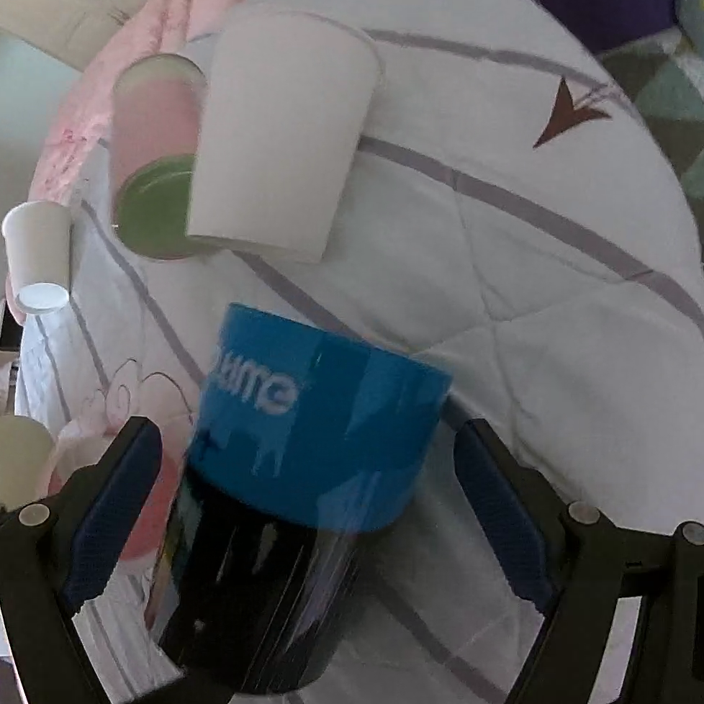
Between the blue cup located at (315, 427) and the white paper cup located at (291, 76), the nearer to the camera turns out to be the blue cup.
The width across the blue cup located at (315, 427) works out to 6cm.
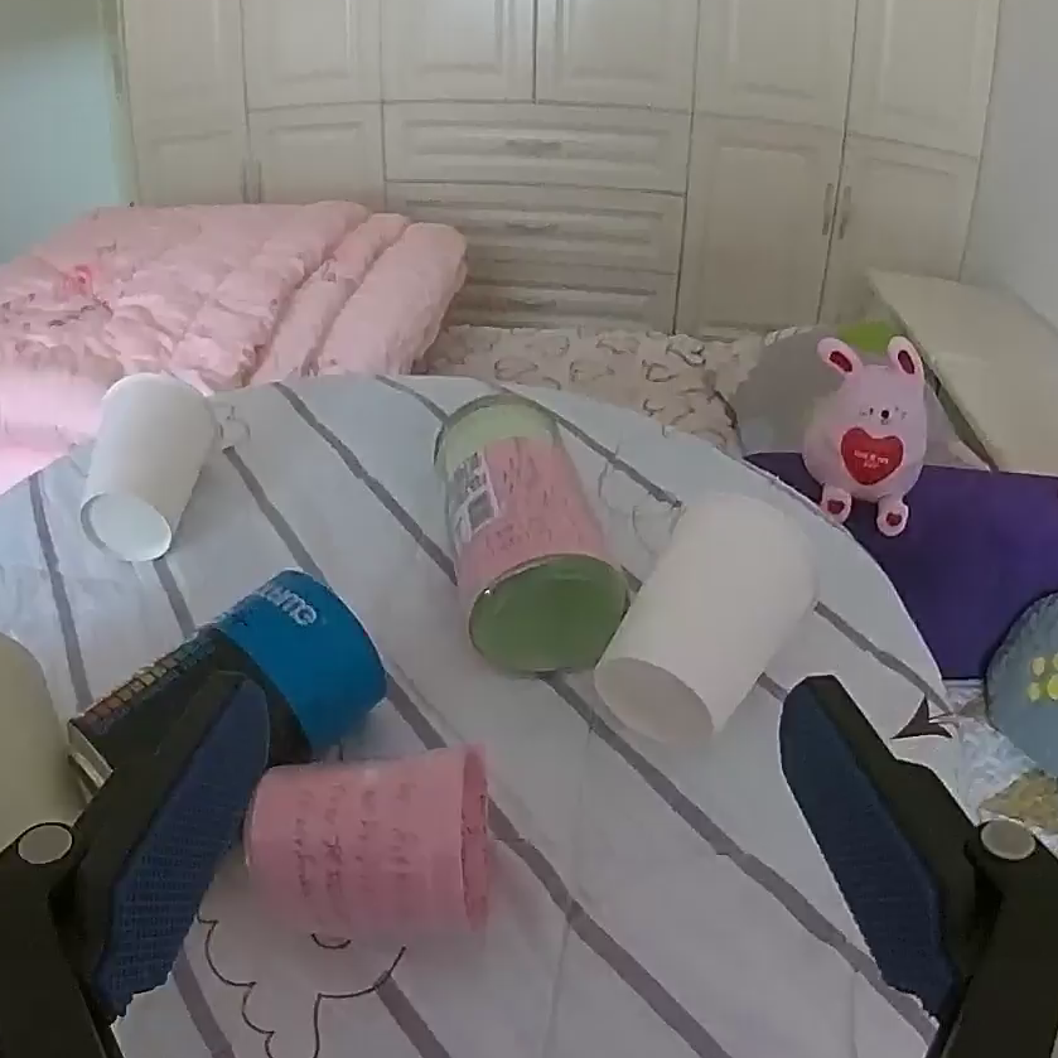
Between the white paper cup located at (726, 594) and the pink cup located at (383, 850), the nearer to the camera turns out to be the pink cup.
